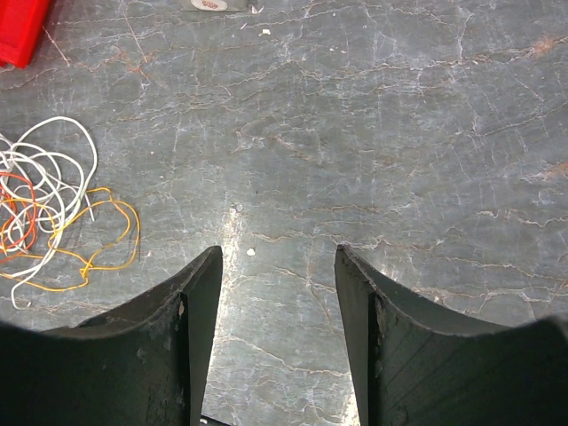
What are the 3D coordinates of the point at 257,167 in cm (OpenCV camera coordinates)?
(-2.2, -4.1, 31.1)

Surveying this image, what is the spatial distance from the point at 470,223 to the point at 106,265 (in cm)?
32.6

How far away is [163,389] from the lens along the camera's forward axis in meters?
0.08

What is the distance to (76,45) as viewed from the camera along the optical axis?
0.36 m

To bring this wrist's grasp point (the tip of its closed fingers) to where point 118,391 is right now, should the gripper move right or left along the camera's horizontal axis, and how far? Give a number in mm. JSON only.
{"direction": "left", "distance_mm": 26}

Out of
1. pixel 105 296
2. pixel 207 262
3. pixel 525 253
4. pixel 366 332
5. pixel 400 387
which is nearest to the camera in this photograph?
pixel 400 387

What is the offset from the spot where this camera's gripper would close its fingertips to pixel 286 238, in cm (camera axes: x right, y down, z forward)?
(0.5, 0.3, 15.2)

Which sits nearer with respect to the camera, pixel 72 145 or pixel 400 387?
pixel 400 387

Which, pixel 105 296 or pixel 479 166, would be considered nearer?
pixel 479 166

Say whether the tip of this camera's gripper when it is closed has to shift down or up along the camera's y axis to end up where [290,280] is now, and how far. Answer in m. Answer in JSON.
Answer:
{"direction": "down", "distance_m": 0.039}

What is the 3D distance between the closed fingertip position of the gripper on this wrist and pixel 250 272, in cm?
16.1

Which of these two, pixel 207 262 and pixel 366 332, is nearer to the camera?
pixel 366 332

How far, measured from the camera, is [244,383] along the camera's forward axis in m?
0.30

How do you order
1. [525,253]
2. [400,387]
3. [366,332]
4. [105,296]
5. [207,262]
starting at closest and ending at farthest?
1. [400,387]
2. [366,332]
3. [207,262]
4. [525,253]
5. [105,296]

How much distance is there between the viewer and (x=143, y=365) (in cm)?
6.5

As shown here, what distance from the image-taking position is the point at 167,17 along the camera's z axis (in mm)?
339

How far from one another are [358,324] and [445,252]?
0.20 metres

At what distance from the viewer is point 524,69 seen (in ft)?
0.91

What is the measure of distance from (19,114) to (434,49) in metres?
0.41

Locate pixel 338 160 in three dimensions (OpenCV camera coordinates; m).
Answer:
(0.048, -0.046, 0.298)

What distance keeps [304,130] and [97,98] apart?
0.707 feet

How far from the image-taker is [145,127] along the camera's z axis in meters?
0.34

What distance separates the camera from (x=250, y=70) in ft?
1.05

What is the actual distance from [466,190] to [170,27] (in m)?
0.31

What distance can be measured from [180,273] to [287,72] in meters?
0.25

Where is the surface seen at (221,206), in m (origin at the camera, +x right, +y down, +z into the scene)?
(-0.055, -0.006, 0.314)

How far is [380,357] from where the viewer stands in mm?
84
